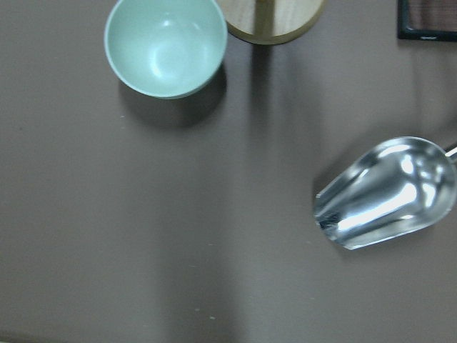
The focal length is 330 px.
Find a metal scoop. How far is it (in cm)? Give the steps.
Location: (398, 189)
Edge pixels: (374, 147), (402, 234)
Apparent span = √((402 - 374)² + (234 - 147)²) = 91 px
Physical span ≈ 9.8 cm
Distance from the camera = focal length · physical span / apparent span = 330 · 9.8 / 91 = 35.5 cm
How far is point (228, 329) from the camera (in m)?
0.377
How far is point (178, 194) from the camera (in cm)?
39.5
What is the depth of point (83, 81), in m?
0.415
